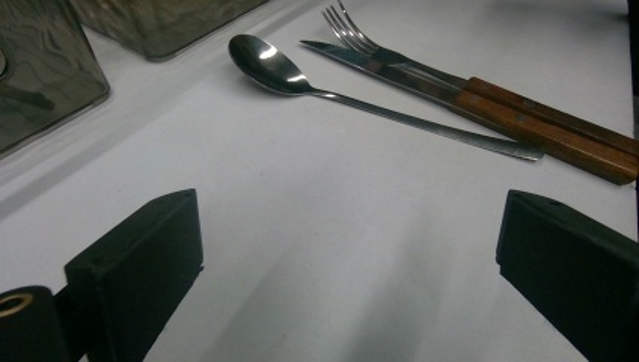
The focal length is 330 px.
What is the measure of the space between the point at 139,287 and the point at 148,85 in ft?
0.531

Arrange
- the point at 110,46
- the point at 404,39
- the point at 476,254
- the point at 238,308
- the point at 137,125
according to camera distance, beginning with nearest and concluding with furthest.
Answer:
the point at 238,308, the point at 476,254, the point at 137,125, the point at 110,46, the point at 404,39

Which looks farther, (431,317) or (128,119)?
(128,119)

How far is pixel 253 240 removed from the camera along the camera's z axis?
136 mm

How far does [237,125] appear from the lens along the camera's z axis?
0.175 m

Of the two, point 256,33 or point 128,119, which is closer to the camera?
point 128,119

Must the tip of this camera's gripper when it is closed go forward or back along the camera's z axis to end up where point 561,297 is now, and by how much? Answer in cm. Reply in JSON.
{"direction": "back", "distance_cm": 4.5}

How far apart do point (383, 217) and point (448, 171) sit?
0.157 feet

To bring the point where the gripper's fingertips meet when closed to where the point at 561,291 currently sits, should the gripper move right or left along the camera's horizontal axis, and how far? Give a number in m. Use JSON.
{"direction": "right", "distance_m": 0.041}

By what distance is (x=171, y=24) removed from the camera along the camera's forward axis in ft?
0.630

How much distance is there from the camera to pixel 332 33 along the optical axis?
0.240 metres

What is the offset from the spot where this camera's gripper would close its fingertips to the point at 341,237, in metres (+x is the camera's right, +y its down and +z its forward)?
(0.000, 0.017, 0.027)

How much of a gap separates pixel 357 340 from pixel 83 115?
0.173 metres

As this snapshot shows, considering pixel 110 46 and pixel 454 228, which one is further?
pixel 110 46

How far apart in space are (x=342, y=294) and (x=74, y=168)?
0.133m

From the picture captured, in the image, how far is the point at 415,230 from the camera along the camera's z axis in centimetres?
14.6

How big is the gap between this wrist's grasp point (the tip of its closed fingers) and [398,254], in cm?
4.1

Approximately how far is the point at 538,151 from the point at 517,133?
0.015 m

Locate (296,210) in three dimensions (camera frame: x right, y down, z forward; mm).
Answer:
(-10, 13, 146)

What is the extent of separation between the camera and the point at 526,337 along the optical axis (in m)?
0.122

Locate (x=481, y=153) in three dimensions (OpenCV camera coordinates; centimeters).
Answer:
(8.9, -1.5, 17.9)

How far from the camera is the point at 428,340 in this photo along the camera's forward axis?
118 mm

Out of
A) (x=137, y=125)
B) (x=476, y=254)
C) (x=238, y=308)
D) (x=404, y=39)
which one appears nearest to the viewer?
(x=238, y=308)

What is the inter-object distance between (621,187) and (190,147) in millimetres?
225

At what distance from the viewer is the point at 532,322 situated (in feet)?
0.412

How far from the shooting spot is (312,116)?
18.4 centimetres

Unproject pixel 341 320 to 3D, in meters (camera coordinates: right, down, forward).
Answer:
(0.008, 0.051, 0.120)
